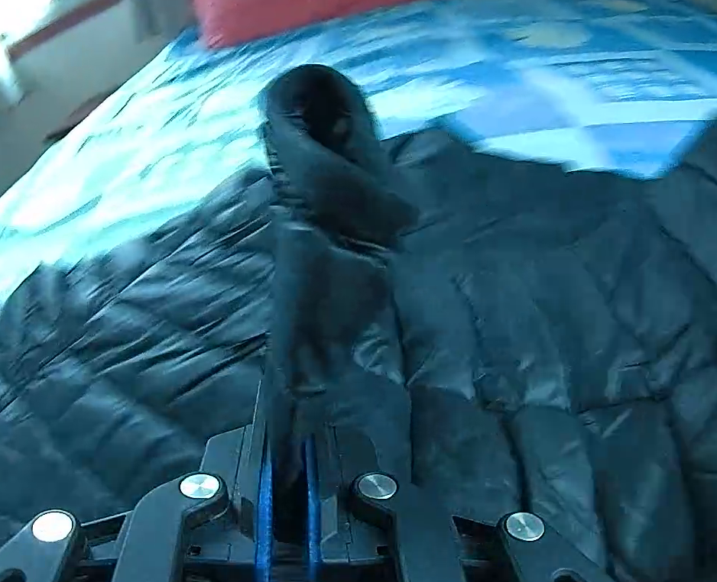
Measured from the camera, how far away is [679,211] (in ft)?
0.709

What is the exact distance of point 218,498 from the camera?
72mm

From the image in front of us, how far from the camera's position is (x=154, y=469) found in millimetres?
155

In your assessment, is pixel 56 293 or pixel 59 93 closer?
pixel 56 293

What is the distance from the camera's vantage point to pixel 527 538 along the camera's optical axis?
0.066 meters

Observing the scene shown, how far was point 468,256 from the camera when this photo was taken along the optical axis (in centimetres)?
23.3

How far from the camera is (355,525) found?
0.242ft

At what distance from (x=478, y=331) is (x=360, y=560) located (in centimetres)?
14.5

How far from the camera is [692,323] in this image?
17.4 centimetres

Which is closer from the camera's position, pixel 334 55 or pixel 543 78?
pixel 543 78

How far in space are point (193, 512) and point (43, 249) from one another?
1.505 feet

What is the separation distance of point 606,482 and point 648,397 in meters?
0.041

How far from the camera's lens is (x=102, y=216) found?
428 millimetres

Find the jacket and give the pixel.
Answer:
[329,214]

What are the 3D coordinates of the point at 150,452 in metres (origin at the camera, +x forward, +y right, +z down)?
(0.160, -0.078, 0.063)

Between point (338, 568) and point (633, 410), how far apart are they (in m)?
0.144

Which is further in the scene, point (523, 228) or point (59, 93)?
point (59, 93)

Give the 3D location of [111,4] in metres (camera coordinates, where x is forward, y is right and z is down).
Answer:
(1.319, -0.878, -1.069)
